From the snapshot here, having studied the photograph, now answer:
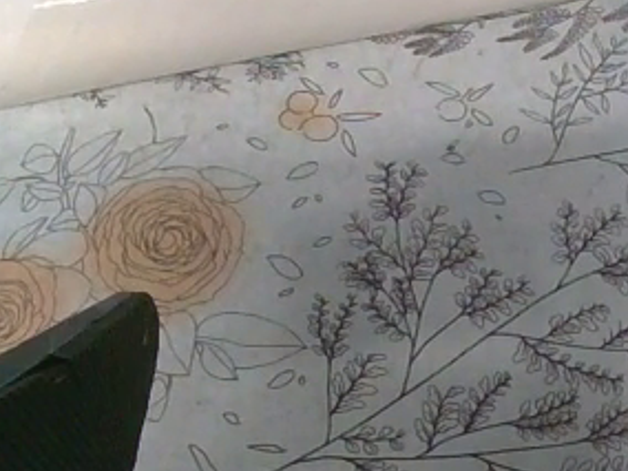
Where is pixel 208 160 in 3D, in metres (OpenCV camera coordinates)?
(-0.026, -0.019, 0.225)

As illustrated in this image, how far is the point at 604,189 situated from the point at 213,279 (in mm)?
102

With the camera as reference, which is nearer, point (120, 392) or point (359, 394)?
point (120, 392)

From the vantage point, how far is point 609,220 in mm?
214

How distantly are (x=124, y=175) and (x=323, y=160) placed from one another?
0.05 metres

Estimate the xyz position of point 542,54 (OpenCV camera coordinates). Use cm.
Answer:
(6.5, -5.1, 23.7)

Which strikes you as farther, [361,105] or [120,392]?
[361,105]

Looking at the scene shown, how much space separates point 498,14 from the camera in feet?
0.78

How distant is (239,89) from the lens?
0.767ft

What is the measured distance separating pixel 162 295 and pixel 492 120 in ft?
0.32

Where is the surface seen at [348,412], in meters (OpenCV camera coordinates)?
(0.008, 0.040, 0.197)

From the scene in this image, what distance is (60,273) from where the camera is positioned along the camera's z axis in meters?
0.21

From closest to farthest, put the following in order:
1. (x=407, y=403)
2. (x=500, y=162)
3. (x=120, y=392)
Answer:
(x=120, y=392)
(x=407, y=403)
(x=500, y=162)

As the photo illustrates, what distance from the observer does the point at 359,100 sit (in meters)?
0.23

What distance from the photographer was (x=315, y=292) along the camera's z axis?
20.9 cm

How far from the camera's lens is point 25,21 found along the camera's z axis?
0.671ft

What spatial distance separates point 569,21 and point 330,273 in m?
0.10

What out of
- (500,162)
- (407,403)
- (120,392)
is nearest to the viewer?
(120,392)

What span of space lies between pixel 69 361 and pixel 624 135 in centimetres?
16.4

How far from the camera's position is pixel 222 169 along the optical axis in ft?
0.73

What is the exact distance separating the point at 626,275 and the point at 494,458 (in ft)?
0.19

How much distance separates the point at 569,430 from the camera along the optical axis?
0.19 meters
